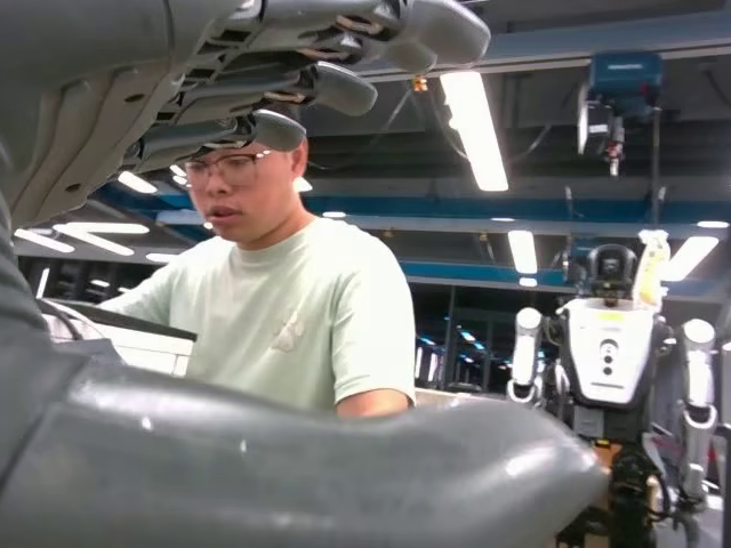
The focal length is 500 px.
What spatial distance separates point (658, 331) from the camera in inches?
63.96

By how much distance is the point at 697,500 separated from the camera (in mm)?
1531

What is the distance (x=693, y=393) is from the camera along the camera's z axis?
5.143 ft

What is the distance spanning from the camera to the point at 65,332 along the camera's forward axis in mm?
379

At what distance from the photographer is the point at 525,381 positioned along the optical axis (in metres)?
1.734
